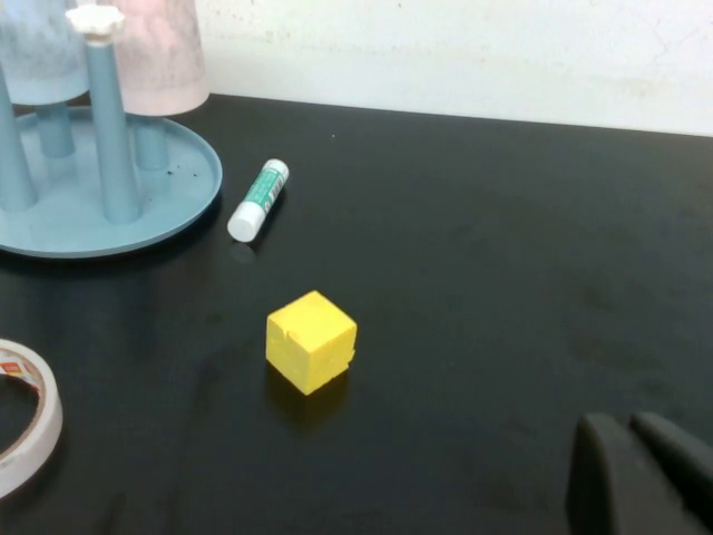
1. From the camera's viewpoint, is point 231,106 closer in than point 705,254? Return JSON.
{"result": false}
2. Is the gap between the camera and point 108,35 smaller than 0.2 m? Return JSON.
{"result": false}
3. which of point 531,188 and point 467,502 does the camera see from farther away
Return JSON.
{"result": "point 531,188"}
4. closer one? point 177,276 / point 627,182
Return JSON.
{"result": "point 177,276"}
